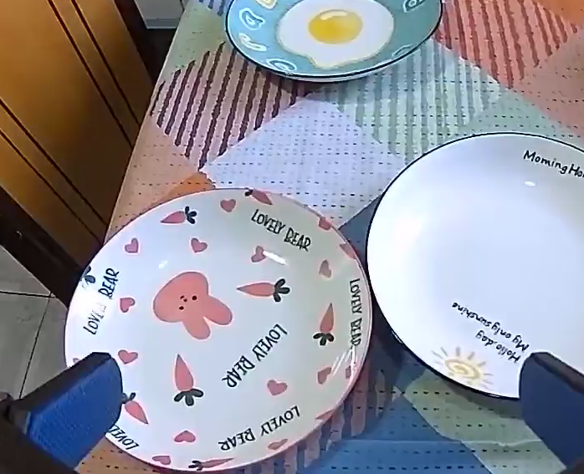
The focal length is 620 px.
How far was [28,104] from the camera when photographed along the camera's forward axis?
64.2 cm

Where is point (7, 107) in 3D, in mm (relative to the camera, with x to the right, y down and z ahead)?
(-307, -136, 611)

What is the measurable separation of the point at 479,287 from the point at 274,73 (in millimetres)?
241

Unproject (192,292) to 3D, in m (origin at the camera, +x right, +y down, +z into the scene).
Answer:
(-0.068, 0.038, 0.422)

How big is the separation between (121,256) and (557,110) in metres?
0.361

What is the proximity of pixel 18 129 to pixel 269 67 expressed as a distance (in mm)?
302

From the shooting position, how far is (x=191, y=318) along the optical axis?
0.411m

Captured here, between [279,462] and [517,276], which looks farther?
[517,276]

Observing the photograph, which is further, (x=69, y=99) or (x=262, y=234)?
(x=69, y=99)

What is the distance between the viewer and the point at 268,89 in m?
0.533

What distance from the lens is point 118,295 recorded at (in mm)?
419

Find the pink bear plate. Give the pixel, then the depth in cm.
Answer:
(217,328), 40.5 cm

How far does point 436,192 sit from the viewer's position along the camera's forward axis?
0.423m

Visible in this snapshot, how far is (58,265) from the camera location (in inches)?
25.99

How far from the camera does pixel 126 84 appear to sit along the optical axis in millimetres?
805

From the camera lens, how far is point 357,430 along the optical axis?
1.183ft

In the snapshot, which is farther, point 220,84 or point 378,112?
point 220,84

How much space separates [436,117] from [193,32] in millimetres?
263
